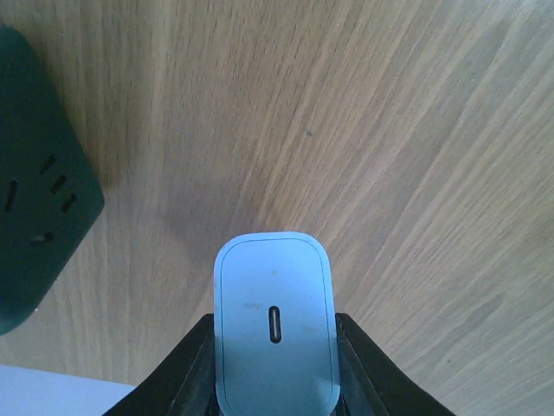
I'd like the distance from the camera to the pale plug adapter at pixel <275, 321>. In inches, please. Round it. Estimated at 3 inches.
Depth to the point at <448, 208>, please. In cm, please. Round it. Its depth is about 12 centimetres.
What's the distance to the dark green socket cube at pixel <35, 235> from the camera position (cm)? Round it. I'd estimate 8 centimetres.
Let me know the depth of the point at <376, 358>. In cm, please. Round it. I'd say 7 centimetres.
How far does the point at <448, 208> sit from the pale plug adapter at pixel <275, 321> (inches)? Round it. Best guess: 3 inches.
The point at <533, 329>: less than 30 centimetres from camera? Yes.
